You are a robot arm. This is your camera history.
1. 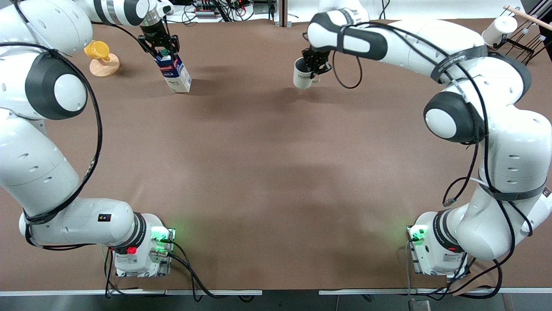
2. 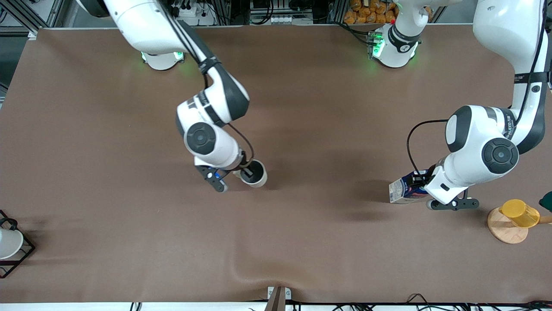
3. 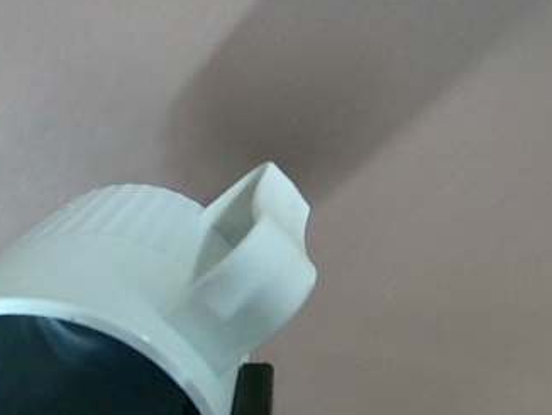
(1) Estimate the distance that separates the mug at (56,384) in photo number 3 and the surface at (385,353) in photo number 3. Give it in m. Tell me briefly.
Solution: About 0.168 m, straight-line.
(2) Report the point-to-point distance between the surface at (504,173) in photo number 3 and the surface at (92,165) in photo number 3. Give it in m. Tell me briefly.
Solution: Just about 0.183 m.
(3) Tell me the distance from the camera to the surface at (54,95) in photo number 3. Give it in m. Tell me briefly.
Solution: Estimated at 0.277 m.
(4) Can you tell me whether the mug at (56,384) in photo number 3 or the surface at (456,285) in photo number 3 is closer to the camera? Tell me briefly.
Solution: the mug at (56,384) in photo number 3
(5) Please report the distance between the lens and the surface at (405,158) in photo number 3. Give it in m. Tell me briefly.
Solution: Somewhere near 0.289 m.
